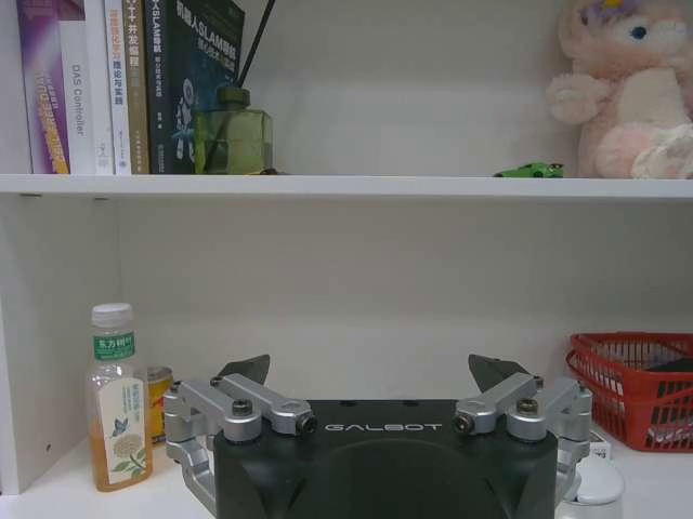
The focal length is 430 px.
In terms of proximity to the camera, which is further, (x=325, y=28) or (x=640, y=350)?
(x=640, y=350)

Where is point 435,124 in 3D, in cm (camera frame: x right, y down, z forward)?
(13.7, -21.8, 65.8)

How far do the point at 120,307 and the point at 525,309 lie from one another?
0.59 m

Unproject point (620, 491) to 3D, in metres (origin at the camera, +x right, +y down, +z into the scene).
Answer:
(0.218, 0.180, 0.337)

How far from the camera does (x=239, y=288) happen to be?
26.87 inches

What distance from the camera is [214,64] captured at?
22.61 inches

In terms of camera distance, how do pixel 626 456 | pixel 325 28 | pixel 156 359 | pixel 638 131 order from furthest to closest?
pixel 156 359 → pixel 325 28 → pixel 626 456 → pixel 638 131

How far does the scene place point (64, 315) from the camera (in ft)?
1.78

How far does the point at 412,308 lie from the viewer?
0.69 metres

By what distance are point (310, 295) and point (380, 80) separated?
0.35m

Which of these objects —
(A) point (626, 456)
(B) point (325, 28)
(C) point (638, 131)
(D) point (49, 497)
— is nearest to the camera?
(D) point (49, 497)

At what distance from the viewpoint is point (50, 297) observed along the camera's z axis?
51.6 cm

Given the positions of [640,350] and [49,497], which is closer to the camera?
[49,497]

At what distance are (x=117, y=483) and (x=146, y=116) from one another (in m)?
0.41

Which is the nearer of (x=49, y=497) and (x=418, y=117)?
(x=49, y=497)

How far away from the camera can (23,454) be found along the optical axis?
1.548ft

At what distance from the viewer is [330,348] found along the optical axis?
69.8cm

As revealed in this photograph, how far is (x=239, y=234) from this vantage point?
2.204 ft

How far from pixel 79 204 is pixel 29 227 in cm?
9.9

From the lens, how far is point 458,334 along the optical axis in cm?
70.0

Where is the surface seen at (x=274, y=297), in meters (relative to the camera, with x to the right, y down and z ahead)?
(-0.116, 0.052, 0.686)

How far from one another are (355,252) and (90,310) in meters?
0.39

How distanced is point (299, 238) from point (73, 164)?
0.31 metres
